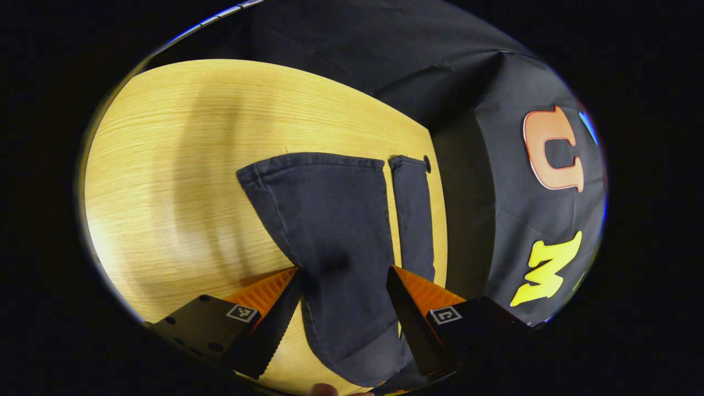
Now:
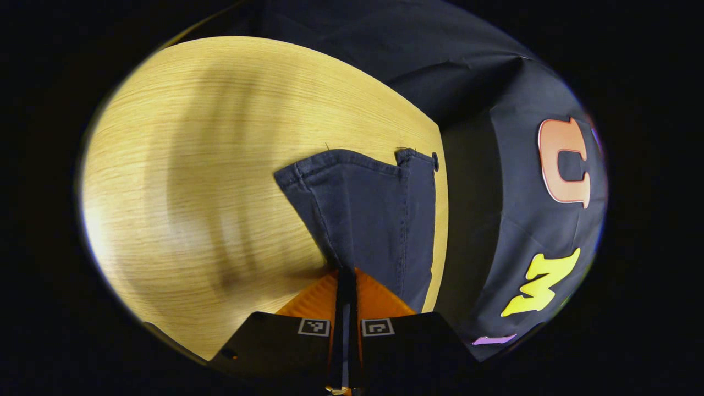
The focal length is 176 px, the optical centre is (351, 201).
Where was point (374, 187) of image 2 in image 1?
[368, 193]
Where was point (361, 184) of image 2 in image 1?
[355, 191]
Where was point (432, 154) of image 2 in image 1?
[423, 157]
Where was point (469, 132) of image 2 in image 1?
[457, 133]
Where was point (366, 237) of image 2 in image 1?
[364, 238]
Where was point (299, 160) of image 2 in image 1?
moved
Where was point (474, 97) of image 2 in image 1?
[459, 98]
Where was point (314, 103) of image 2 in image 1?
[307, 123]
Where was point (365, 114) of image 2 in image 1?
[353, 128]
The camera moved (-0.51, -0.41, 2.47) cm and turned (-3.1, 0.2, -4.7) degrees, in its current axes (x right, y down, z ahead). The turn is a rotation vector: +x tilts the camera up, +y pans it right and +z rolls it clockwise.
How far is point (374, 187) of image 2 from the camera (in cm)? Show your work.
Same point in image 1: (368, 193)
Lens distortion: small
Without the rotation = (368, 193) rotated by (3.1, -0.2, 4.7) degrees = (368, 185)
Parallax in x = 368 - 374 = -6 px, too small to triangulate
Depth ≈ 20.2 cm
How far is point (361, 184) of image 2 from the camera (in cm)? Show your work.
Same point in image 1: (355, 191)
Lens distortion: small
Without the rotation = (355, 191) rotated by (3.1, -0.2, 4.7) degrees = (356, 182)
Parallax in x = 356 - 361 = -5 px, too small to triangulate
Depth ≈ 18.5 cm
